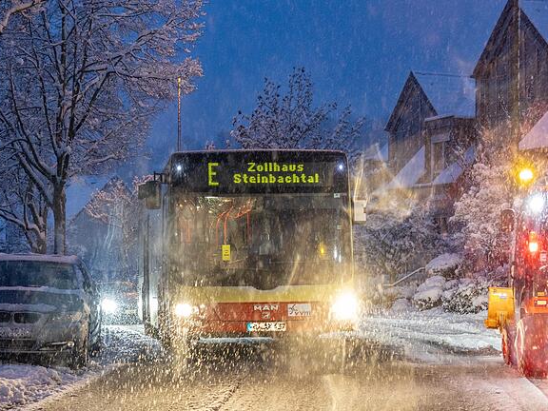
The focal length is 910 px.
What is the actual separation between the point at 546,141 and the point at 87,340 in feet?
73.0

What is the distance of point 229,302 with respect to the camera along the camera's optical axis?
45.9ft

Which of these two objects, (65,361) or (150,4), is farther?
(150,4)

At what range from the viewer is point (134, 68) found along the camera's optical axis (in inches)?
1099

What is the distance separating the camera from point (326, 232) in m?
14.2

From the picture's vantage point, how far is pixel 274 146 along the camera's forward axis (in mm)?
42024

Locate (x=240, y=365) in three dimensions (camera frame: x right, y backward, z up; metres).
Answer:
(-0.52, -13.99, -2.46)

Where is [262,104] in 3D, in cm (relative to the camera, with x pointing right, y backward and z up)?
(-56, -4320, 481)

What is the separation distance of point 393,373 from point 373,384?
1322 millimetres

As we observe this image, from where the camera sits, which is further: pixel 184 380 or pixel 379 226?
pixel 379 226

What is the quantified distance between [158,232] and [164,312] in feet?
5.45

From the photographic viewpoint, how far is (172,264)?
1401 centimetres

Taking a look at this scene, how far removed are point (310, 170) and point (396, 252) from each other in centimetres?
2469

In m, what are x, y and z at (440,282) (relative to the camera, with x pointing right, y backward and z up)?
(5.60, -30.47, -2.58)

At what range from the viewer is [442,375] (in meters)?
12.3

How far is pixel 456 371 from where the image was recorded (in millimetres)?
12731

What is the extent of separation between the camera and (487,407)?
9.39 meters

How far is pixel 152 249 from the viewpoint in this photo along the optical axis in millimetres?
16555

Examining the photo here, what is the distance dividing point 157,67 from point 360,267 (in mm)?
14430

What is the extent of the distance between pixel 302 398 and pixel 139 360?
5.54 meters

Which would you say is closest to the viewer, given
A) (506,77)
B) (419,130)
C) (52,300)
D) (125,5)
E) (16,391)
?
(16,391)

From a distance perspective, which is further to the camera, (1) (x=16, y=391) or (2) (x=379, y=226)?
(2) (x=379, y=226)

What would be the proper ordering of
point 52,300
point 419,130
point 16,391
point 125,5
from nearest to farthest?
point 16,391, point 52,300, point 125,5, point 419,130
